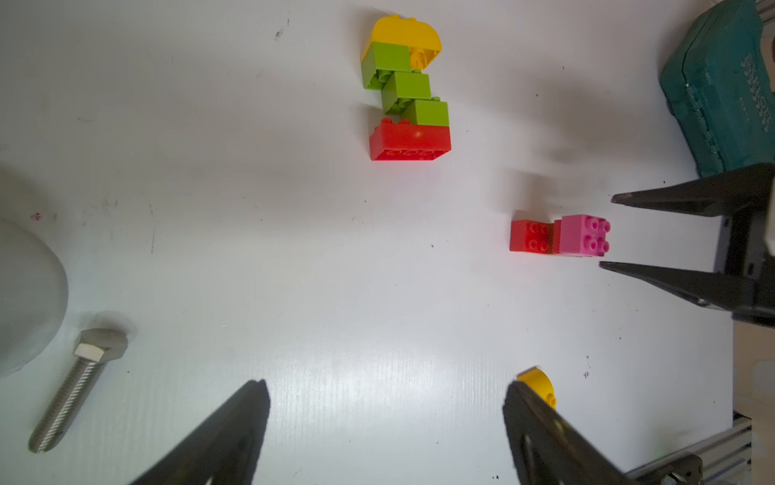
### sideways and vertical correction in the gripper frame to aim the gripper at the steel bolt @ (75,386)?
Left 18 centimetres and down 5 centimetres.

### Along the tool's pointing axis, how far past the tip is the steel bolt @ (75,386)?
4 centimetres.

